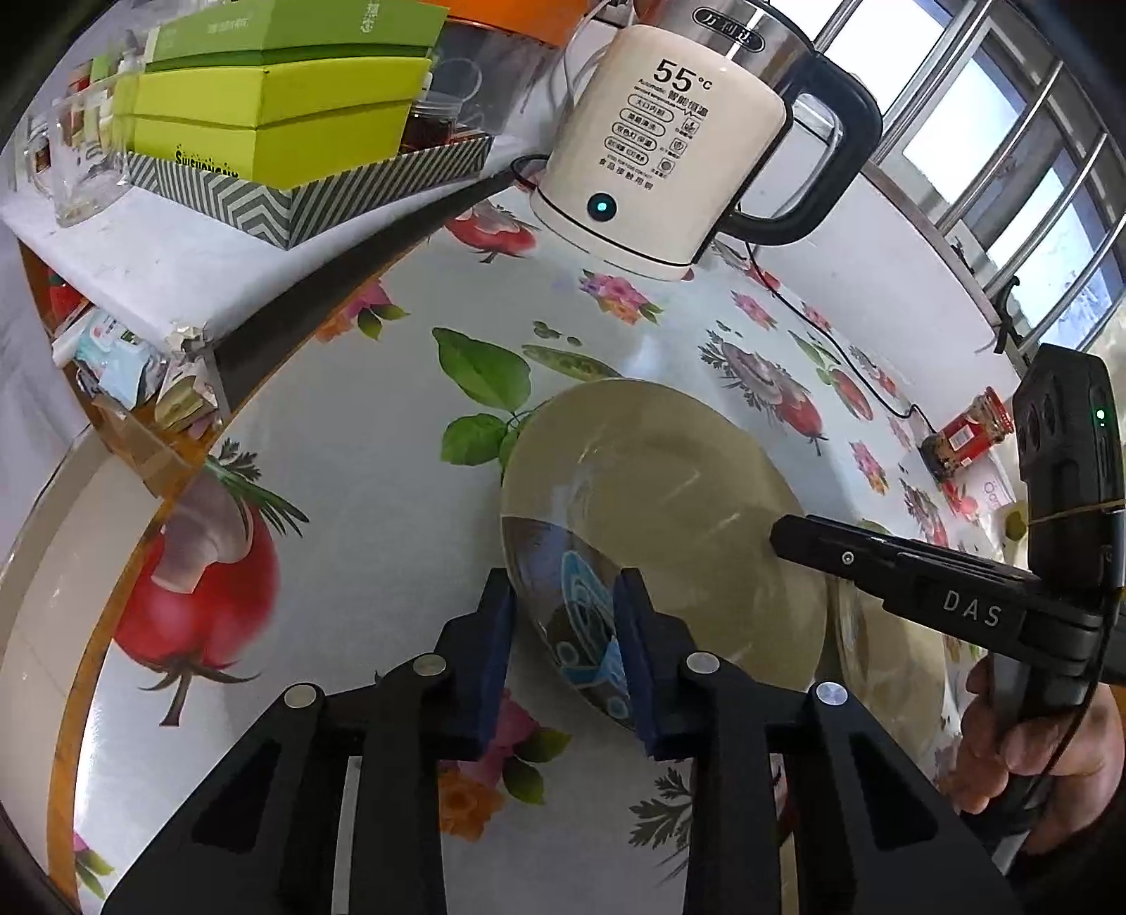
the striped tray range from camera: 161 millimeters
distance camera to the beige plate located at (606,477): 157 millimeters
